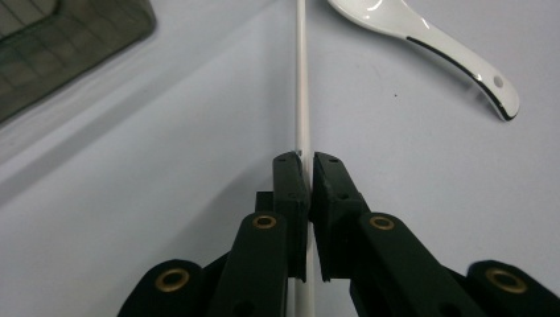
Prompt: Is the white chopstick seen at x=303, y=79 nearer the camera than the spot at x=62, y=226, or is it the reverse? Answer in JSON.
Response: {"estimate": "spot at x=62, y=226"}

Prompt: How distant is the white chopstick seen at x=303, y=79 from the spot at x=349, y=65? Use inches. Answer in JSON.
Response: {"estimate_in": 1.1}

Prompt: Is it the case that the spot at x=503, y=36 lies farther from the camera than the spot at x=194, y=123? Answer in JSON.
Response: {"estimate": true}

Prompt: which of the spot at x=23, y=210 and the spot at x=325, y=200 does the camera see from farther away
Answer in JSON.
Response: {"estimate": "spot at x=23, y=210"}

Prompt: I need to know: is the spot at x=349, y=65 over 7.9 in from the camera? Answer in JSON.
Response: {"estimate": false}

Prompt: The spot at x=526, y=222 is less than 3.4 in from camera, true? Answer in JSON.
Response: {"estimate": false}

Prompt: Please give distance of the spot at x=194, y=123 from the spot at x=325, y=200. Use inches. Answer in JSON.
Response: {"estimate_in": 3.1}

